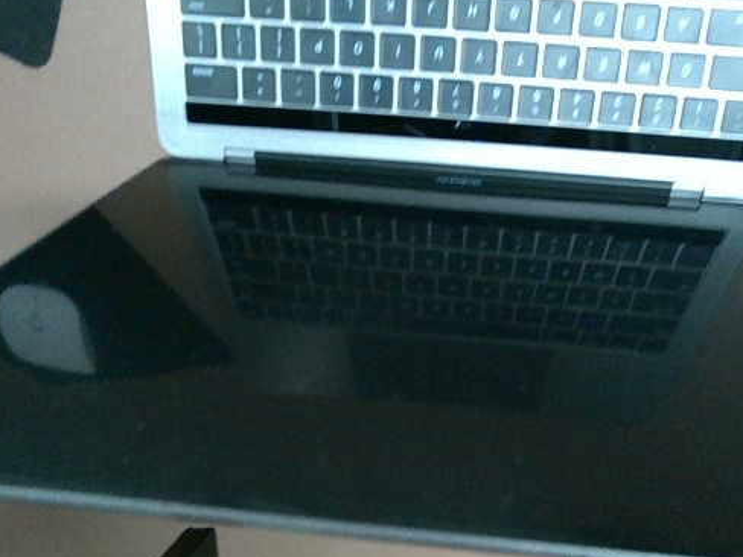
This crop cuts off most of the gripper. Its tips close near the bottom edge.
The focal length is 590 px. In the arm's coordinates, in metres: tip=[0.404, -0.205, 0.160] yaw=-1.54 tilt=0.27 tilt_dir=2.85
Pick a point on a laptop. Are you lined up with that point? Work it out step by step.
Laptop: pixel (631, 72)
Where the gripper would land: (437, 328)
Offset right in the image ≈ 0.090 m
Offset up in the image ≈ 0.126 m
Image right, in the arm's axes = (cos(yaw), sin(yaw)) = (cos(-1.54), sin(-1.54)) = (0.031, -1.000)
Image up, in the arm's axes = (-sin(yaw), cos(yaw)) = (1.000, 0.031)
Move = offset right · image right + offset up · image up = 0.090 · (0.031, -1.000) + 0.126 · (1.000, 0.031) = (0.129, -0.086) m
New position = tip + move = (0.404, -0.205) + (0.129, -0.086) = (0.533, -0.291) m
Length of the move = √(0.129² + (-0.086)²) = 0.155 m
Lined up (within 0.02 m)? 0.155 ≥ 0.02, so no
